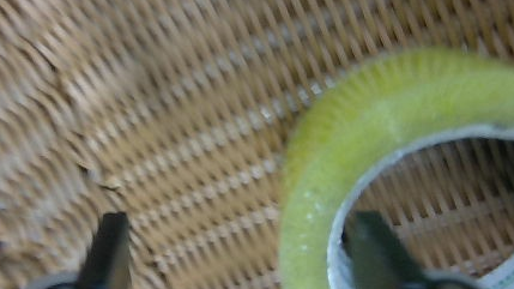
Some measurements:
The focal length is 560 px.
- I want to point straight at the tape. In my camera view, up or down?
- Up
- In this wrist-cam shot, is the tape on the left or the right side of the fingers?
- Right
